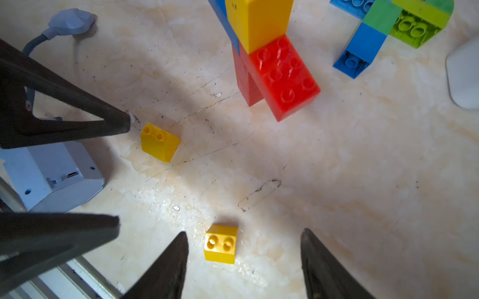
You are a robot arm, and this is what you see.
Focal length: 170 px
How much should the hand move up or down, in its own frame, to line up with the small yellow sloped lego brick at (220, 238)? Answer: It's 6.3 centimetres down in the gripper's frame.
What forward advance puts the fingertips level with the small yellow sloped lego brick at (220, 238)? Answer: Around 4.9 centimetres forward.
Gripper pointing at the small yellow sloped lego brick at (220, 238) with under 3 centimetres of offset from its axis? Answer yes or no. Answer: No
